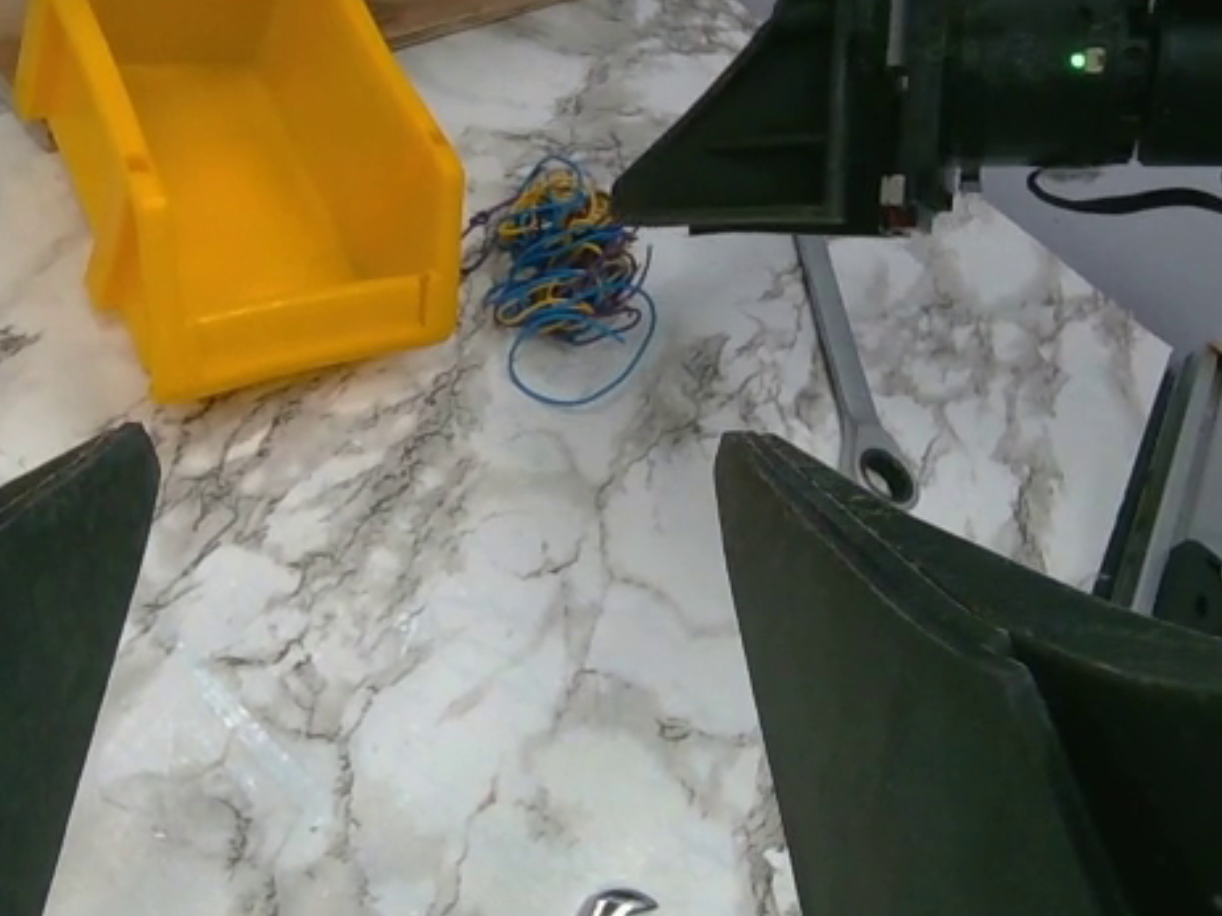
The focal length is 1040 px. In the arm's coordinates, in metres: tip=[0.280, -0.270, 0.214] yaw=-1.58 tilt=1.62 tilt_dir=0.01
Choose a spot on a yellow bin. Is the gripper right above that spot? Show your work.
Yellow bin: at (262, 172)
Where the gripper would land: (216, 851)
Error right in the picture ~ -0.029 m, ignoring height (the point only appears right of the landing spot because of the viewpoint)
Error up in the picture ~ 0.260 m
Picture right, in the arm's axes = (cos(yaw), sin(yaw)) = (cos(-1.58), sin(-1.58)) = (-0.009, -1.000)
Picture up, in the arm's axes = (-sin(yaw), cos(yaw)) = (1.000, -0.009)
Move = error right * picture right + error up * picture up = -0.029 * (-0.009, -1.000) + 0.260 * (1.000, -0.009) = (0.260, 0.027) m
Target = tip + move = (0.280, -0.270) + (0.260, 0.027) = (0.540, -0.243) m
Distance to move = sqrt(0.260**2 + 0.027**2) = 0.261 m
Lined up (within 0.02 m)? 0.261 >= 0.02, so no
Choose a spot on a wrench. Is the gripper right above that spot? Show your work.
Wrench: at (874, 463)
Where the gripper would land: (216, 851)
Error right in the picture ~ 0.267 m
Error up in the picture ~ 0.193 m
Picture right, in the arm's axes = (cos(yaw), sin(yaw)) = (cos(-1.58), sin(-1.58)) = (-0.009, -1.000)
Picture up, in the arm's axes = (-sin(yaw), cos(yaw)) = (1.000, -0.009)
Move = error right * picture right + error up * picture up = 0.267 * (-0.009, -1.000) + 0.193 * (1.000, -0.009) = (0.191, -0.269) m
Target = tip + move = (0.280, -0.270) + (0.191, -0.269) = (0.471, -0.539) m
Distance to move = sqrt(0.191**2 + (-0.269)**2) = 0.330 m
Lined up (within 0.02 m)? 0.330 >= 0.02, so no
